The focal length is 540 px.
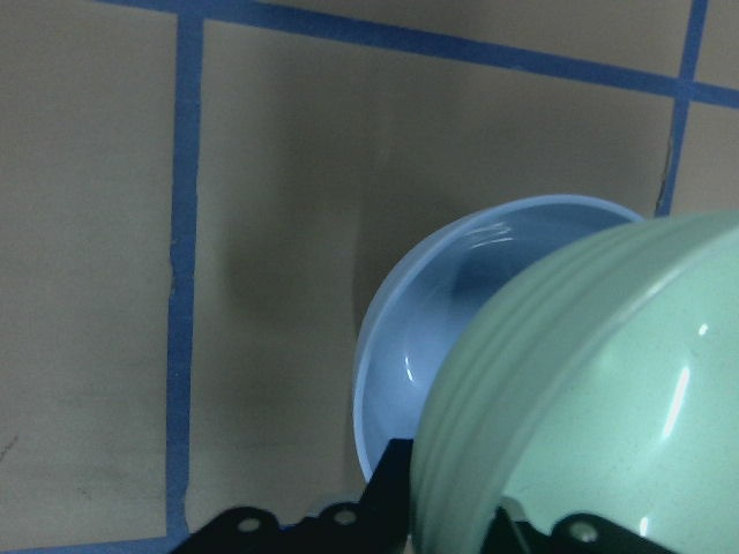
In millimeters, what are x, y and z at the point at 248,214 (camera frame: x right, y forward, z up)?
(-52, 225, 27)

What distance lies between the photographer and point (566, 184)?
25.8cm

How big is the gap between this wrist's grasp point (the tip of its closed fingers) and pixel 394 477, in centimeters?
3.0

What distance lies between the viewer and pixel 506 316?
0.390ft

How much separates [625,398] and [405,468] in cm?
7.5

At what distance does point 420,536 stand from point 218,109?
0.569ft

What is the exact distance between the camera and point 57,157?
0.665 feet

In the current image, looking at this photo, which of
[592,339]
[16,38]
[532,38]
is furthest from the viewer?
[532,38]

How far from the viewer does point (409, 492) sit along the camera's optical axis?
126 mm

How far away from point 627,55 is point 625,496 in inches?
7.75

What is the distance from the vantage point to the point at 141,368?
22.8 cm

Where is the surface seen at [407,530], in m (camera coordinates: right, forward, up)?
(0.007, 0.109, -0.051)

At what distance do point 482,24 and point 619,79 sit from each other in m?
0.07

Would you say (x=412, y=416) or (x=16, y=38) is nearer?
(x=16, y=38)

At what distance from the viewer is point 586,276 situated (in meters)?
0.11

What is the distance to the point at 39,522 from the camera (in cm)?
23.2

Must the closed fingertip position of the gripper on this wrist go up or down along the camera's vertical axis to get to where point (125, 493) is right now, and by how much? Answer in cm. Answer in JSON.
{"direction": "down", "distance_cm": 3.8}

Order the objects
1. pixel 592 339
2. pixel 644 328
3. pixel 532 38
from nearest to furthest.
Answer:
pixel 592 339 < pixel 644 328 < pixel 532 38

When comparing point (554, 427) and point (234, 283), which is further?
point (234, 283)

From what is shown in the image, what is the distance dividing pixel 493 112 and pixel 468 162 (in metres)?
0.03

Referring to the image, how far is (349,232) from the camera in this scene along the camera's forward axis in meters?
0.24

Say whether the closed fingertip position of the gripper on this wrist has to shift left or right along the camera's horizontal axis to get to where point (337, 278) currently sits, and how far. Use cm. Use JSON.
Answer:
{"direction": "left", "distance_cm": 2.8}

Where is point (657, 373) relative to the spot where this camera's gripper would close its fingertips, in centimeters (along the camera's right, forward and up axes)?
(7.4, 0.2, 2.9)

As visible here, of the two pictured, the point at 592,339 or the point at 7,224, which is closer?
the point at 592,339

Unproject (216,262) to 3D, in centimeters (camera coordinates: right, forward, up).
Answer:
(-6.6, 22.6, 0.7)

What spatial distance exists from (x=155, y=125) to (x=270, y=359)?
0.11m

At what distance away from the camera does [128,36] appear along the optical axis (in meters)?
0.20
